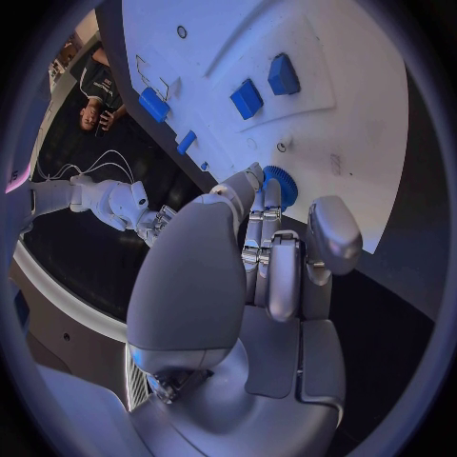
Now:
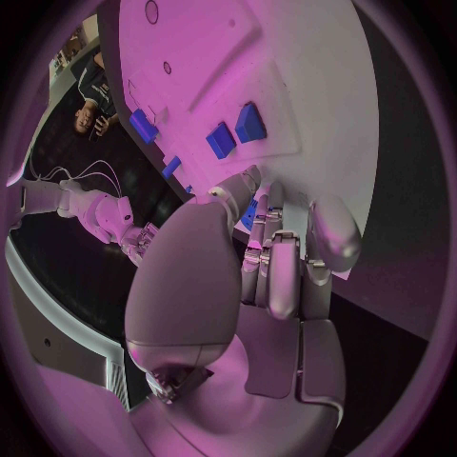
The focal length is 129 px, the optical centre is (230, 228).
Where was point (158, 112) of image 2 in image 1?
[171, 84]
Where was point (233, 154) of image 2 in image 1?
[259, 115]
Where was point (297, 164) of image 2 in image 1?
[330, 122]
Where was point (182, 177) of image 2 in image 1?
[196, 154]
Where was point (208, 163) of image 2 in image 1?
[228, 132]
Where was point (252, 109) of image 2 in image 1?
[285, 60]
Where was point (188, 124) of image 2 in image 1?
[205, 91]
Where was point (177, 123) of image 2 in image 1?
[192, 93]
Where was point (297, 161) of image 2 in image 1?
[331, 119]
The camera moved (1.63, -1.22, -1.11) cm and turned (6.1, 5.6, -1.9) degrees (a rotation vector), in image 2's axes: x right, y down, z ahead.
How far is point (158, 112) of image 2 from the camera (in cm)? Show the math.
Same point in image 1: (171, 84)
Lens distortion: too large to triangulate
Depth by eye ≈ 13.8 cm
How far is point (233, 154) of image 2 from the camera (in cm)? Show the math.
Same point in image 1: (259, 115)
Lens distortion: too large to triangulate
Depth by eye ≈ 12.4 cm
